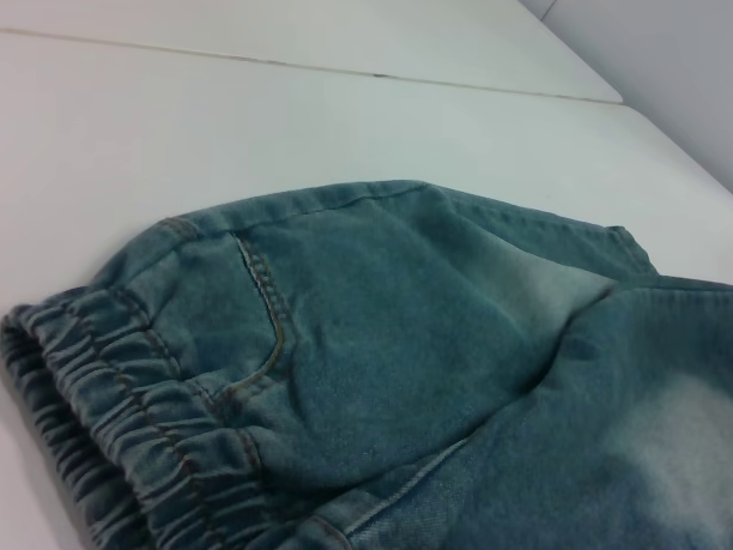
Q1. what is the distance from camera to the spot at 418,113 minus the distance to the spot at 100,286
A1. about 296 mm

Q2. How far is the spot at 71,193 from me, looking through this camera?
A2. about 317 mm

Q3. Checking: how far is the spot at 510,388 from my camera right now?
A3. about 350 mm

